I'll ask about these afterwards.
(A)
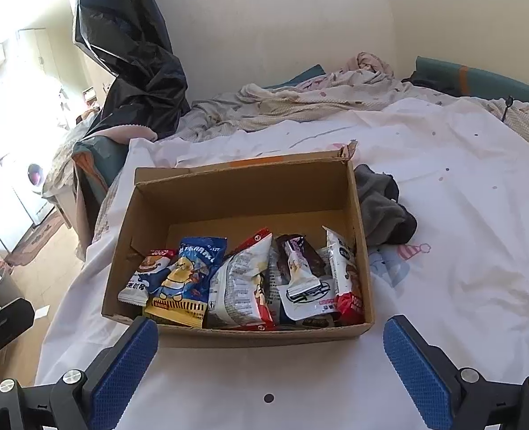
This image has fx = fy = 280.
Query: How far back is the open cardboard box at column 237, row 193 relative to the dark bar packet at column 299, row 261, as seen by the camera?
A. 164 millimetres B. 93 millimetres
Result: B
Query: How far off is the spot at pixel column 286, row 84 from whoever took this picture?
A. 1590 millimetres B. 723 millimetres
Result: A
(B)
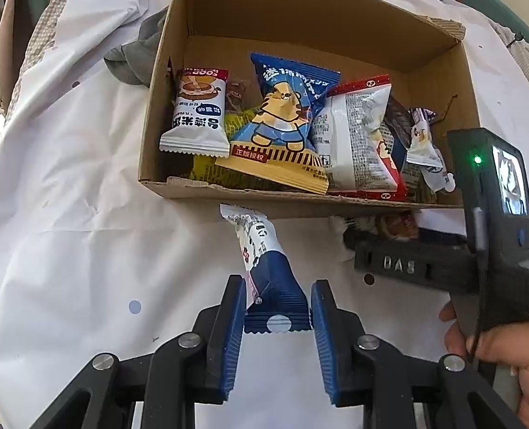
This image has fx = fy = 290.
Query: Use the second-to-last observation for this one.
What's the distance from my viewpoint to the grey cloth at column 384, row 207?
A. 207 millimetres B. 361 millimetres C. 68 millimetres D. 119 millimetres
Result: B
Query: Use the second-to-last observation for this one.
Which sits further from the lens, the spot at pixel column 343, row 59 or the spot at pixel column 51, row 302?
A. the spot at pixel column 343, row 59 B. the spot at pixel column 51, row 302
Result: A
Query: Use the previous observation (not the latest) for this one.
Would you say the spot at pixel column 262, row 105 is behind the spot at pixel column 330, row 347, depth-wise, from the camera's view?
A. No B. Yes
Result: B
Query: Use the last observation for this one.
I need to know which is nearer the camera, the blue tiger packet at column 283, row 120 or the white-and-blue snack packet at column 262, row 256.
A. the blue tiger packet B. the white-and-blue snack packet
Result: B
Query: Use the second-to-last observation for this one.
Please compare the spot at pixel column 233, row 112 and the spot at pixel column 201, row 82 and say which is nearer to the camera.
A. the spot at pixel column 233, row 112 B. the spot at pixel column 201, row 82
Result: A
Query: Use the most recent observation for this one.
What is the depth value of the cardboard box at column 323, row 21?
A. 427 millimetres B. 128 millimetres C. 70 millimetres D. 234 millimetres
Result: D
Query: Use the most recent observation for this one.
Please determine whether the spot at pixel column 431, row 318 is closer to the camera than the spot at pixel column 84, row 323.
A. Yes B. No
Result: B
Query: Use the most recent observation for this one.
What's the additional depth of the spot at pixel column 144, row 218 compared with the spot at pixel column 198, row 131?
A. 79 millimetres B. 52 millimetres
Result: B
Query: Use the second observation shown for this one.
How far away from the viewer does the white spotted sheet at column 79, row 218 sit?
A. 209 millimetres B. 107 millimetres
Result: A
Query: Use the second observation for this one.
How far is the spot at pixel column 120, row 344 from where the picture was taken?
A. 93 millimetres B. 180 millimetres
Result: B
